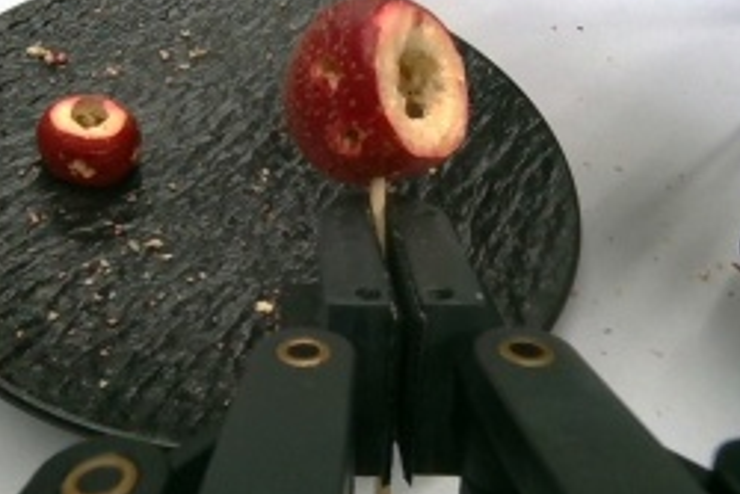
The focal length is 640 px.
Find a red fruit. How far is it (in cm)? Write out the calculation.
Position in the image: (87, 131)
Endpoints: (39, 140), (140, 140)
Span in the image = 140 - 39 = 101 px
Actual span ~ 2.8 cm
Distance = focal length * actual span / span in the image = 640 * 2.8 / 101 = 17.7 cm
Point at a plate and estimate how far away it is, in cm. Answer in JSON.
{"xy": [90, 294], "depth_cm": 16.5}
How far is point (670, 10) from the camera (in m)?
0.355
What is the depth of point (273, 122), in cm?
23.0
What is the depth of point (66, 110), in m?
0.189
